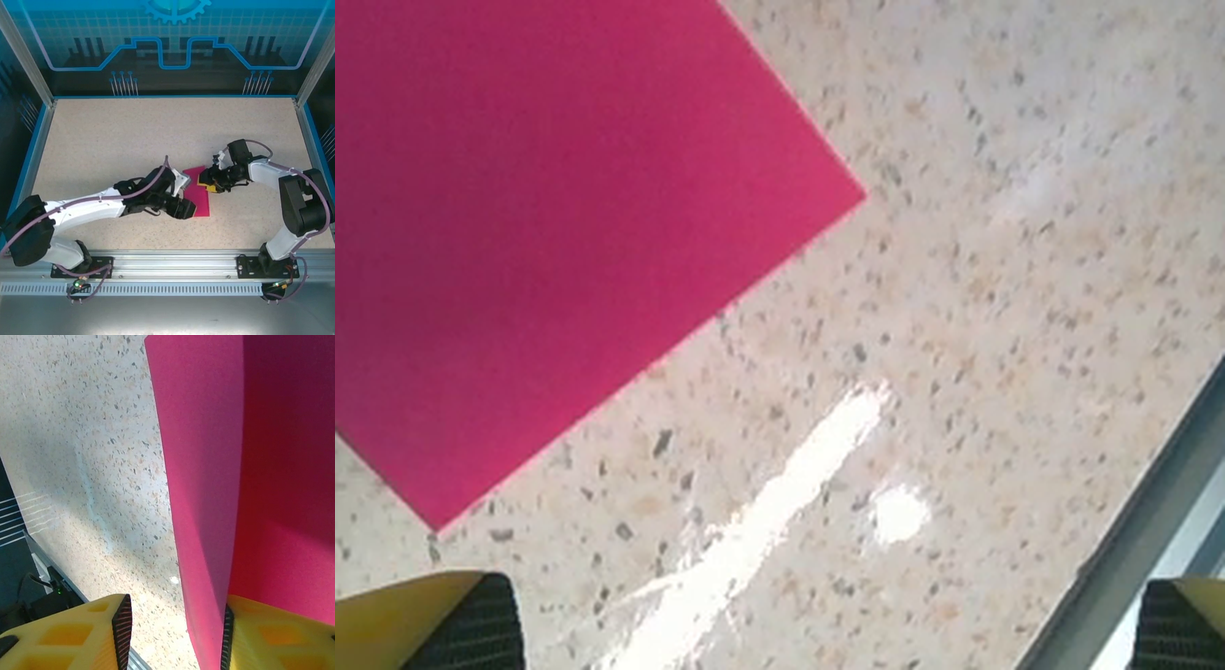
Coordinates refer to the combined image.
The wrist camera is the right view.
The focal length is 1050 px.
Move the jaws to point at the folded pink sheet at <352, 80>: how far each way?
Left by 6.5 cm, up by 2.8 cm.
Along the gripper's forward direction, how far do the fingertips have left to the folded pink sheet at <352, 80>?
6.7 cm.
